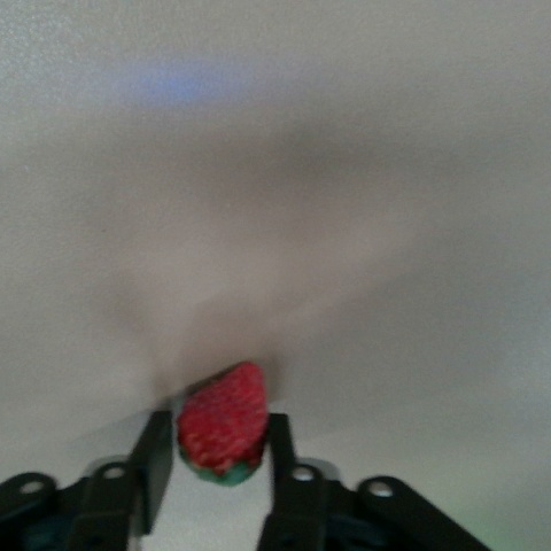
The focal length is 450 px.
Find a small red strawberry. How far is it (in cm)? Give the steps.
Pixel: (223, 419)
Edges: (186, 457), (265, 405)
Apparent span = sqrt((265 - 186)^2 + (457 - 405)^2) = 95 px
Actual span: about 2.9 cm
Depth = focal length * actual span / apparent span = 450 * 2.9 / 95 = 13.7 cm
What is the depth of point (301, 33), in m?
0.118
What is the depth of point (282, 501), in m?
0.105
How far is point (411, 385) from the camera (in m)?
0.165
